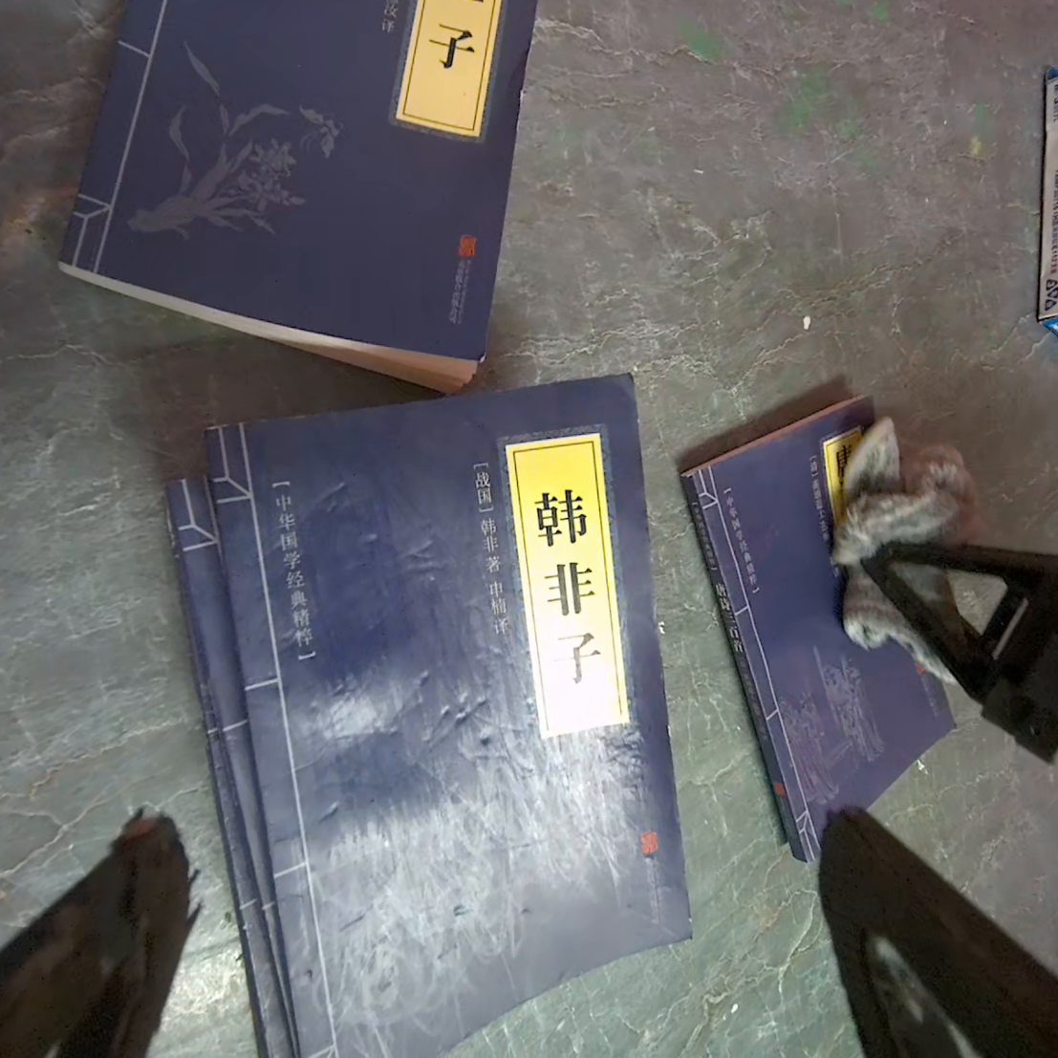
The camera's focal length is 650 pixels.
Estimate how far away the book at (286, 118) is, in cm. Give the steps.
Real size ~ 13.2 cm
Edges: (105, 91), (512, 153)
Apparent size = sqrt((512 - 105)**2 + (153 - 91)**2) = 412 px
Distance from the camera = focal length * real size / apparent size = 650 * 13.2 / 412 = 20.8 cm
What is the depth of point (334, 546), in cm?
18.2
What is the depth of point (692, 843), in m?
0.290
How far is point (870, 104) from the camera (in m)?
0.395
